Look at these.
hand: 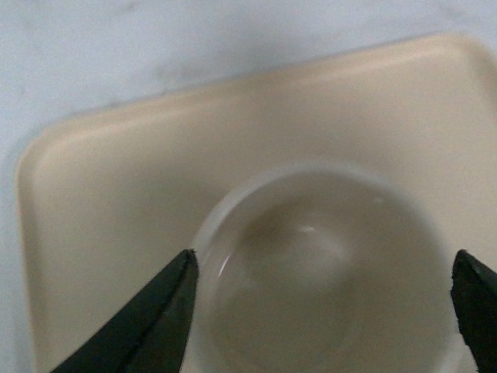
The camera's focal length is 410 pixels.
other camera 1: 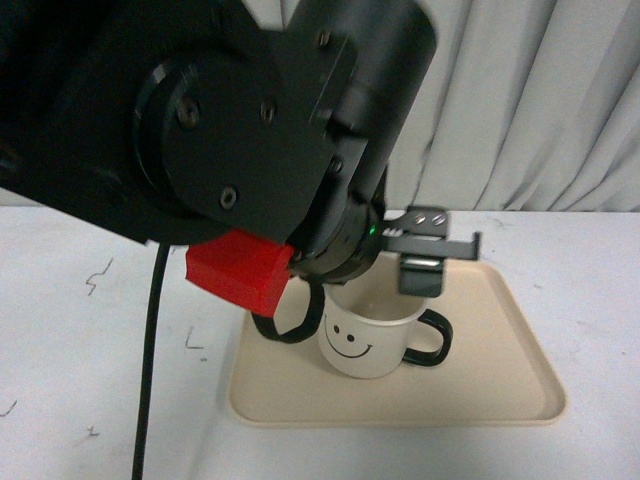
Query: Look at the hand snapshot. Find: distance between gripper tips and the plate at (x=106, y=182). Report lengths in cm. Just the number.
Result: 16.8
